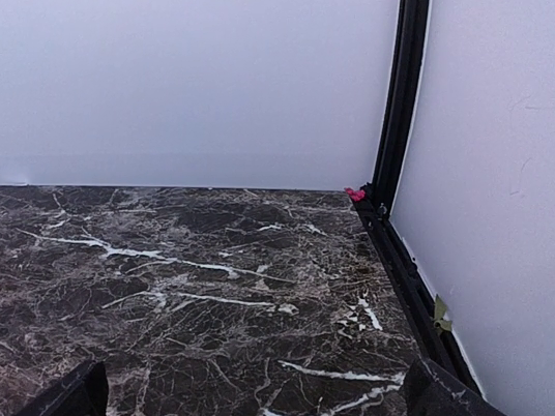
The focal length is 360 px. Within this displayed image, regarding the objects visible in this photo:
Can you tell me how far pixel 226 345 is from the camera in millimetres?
254

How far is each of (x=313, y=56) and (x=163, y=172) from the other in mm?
263

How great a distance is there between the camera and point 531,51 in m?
0.216

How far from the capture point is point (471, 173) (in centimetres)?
31.8

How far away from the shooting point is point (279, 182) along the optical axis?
513 millimetres

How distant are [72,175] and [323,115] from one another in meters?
0.380

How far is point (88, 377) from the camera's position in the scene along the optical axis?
8.1cm

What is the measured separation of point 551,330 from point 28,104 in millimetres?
649

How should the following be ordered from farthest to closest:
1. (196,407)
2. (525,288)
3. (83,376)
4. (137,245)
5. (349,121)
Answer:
(349,121) > (137,245) > (525,288) > (196,407) > (83,376)

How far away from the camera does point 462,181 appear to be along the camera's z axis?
335mm

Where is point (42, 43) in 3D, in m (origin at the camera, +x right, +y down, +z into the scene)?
(-0.318, -0.227, 0.376)

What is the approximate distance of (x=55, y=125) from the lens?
43.5 centimetres

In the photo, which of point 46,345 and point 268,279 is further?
point 268,279

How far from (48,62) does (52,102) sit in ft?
0.195

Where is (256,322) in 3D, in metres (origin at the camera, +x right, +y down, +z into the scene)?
(-0.017, 0.093, 0.278)

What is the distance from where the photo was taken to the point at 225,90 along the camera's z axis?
17.36 inches

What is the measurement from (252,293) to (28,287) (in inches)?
8.50

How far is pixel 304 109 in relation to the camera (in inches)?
18.25

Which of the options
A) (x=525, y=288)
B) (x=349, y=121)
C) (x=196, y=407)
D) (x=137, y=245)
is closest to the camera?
(x=196, y=407)

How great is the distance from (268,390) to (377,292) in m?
0.145

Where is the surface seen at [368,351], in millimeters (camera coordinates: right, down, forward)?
(72, 112, 257)

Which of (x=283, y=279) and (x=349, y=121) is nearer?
(x=283, y=279)

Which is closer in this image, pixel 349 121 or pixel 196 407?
pixel 196 407
